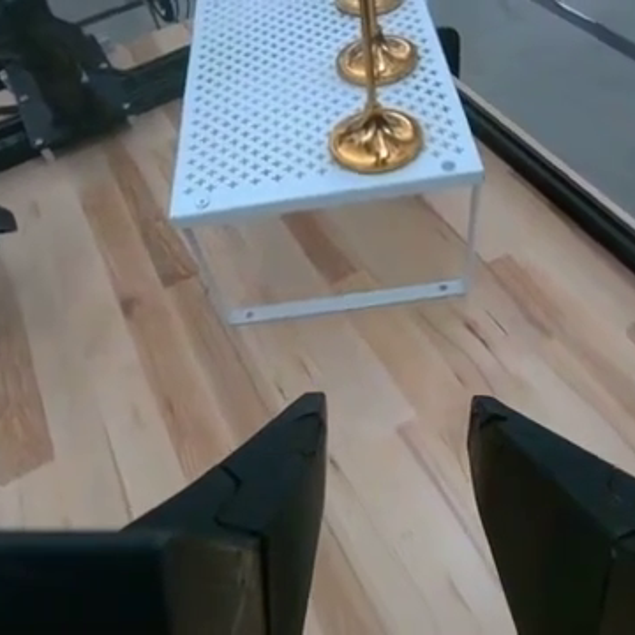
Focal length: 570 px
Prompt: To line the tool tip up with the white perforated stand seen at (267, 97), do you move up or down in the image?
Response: Up from the camera's view.

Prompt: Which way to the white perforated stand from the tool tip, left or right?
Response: Left!

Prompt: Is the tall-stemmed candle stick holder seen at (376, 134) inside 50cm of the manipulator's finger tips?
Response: yes

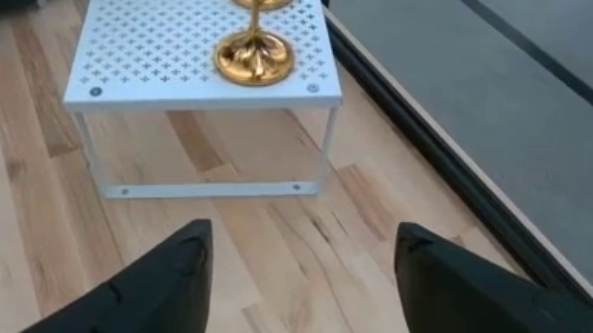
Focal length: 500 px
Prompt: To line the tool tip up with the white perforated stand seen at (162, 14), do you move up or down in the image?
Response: Up from the camera's view.

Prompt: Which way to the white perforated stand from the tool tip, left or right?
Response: Left!

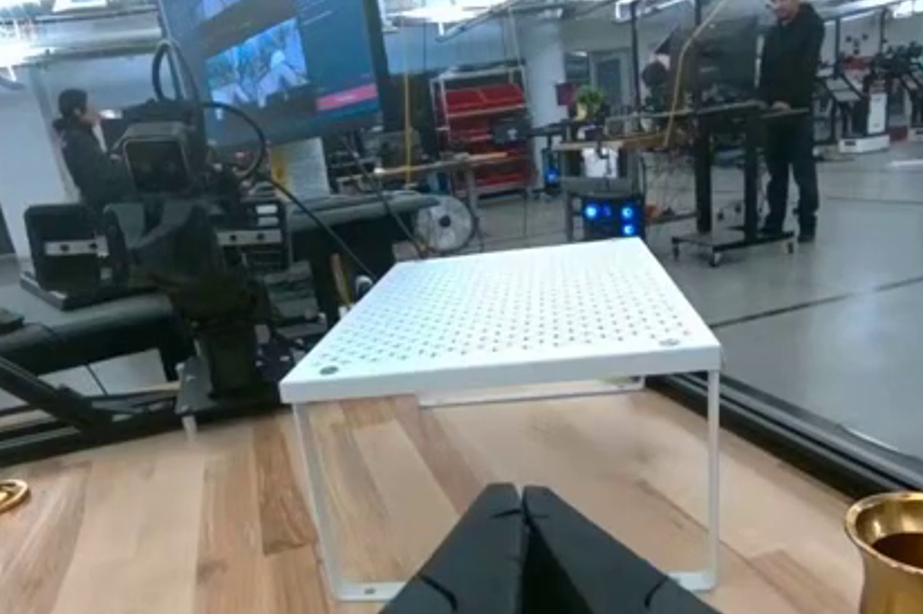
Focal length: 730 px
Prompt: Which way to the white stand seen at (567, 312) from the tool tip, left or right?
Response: Right!

